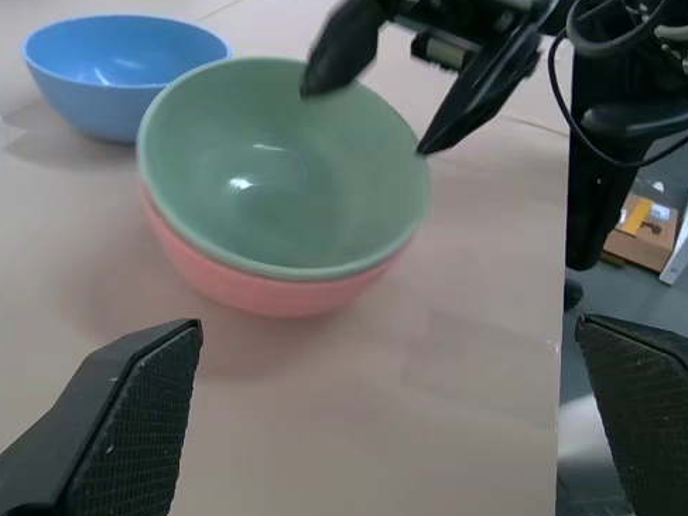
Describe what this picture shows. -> A green bowl sits inside a pink one on a pale tabletop, with a blue bowl behind them, a black robotic gripper reaching in from the top, and the dark jaws of another gripper at the lower corners.
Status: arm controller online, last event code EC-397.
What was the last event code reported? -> The last event code reported was EC-397.
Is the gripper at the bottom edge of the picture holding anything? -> No, its jaws are wide apart and nothing is held between them.
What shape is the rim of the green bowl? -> The rim of the green bowl is round.
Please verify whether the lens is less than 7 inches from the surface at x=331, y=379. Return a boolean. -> False
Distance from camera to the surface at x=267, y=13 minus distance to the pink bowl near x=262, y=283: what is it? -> About 16.6 inches
